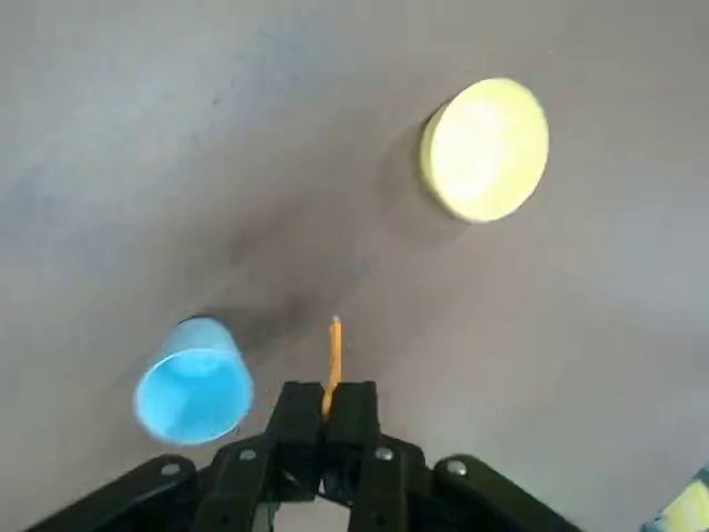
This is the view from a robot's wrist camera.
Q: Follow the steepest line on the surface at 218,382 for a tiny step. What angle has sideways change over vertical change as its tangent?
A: 11 deg.
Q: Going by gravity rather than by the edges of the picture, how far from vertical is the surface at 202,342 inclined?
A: 5 deg.
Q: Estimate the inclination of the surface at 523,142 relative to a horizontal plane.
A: 67 deg.
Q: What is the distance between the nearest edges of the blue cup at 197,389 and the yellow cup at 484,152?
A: 20.4 centimeters.
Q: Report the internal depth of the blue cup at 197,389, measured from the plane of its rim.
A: 7.6 centimeters.
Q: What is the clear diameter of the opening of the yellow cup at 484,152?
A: 11.2 centimeters.
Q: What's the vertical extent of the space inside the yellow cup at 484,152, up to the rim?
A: 4.5 centimeters.
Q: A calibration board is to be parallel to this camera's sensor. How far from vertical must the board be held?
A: 65 deg.
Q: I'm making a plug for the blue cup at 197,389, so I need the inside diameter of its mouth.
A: 6.7 centimeters.
